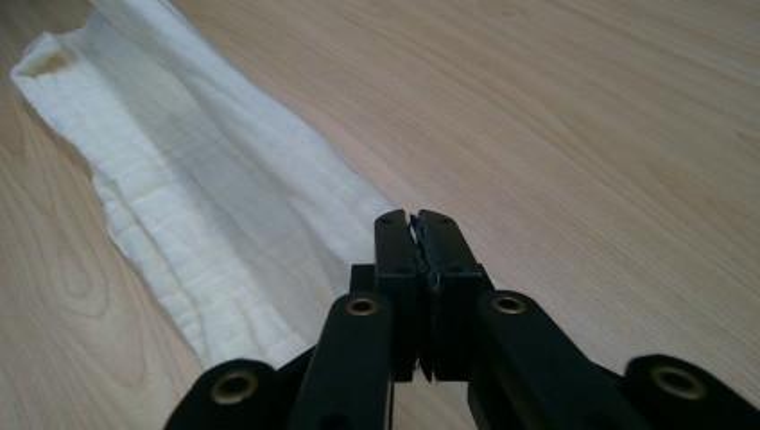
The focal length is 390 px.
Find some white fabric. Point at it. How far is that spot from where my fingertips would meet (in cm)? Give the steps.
Where the fingertips would meet: at (410, 237), depth ≈ 11.2 cm
White fabric: at (244, 210), depth ≈ 18.4 cm
Ahead = object depth - fingertip depth = 18.4 - 11.2 = 7.2 cm
Right of the fingertips ≈ -7.3 cm
Down from the fingertips ≈ -0.9 cm
Distance = sqrt(ahead^2 + right^2 + down^2) = sqrt(7.2^2 + (-7.3)^2 + (-0.9)^2) = 10.3 cm
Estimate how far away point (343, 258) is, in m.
0.17
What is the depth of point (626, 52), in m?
0.25
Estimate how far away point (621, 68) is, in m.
0.24
